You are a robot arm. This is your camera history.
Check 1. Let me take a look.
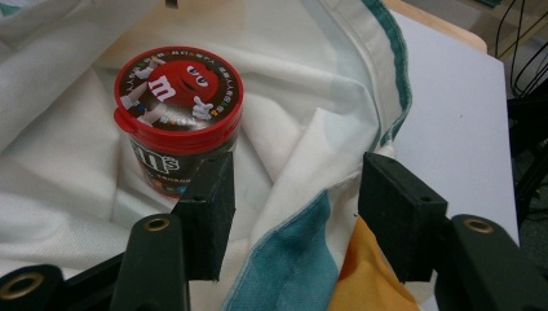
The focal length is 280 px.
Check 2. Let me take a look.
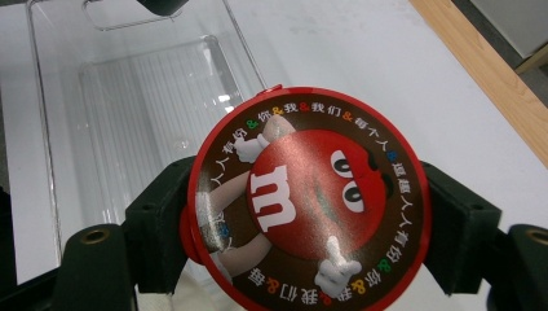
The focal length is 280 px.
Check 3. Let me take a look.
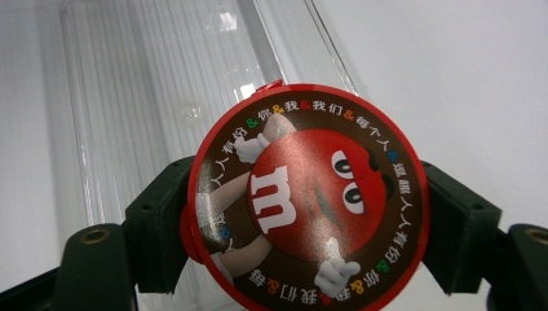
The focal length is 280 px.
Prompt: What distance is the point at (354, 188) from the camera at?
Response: 3.1 inches.

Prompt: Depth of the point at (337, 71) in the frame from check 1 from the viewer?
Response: 8.4 inches.

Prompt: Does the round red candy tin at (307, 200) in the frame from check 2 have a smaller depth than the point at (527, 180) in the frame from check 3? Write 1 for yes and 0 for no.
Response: 1

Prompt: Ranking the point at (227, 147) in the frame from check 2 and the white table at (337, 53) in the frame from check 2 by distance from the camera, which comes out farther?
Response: The white table at (337, 53) in the frame from check 2.

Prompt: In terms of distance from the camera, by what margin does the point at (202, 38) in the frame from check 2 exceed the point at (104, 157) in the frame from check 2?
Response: 2.7 inches.

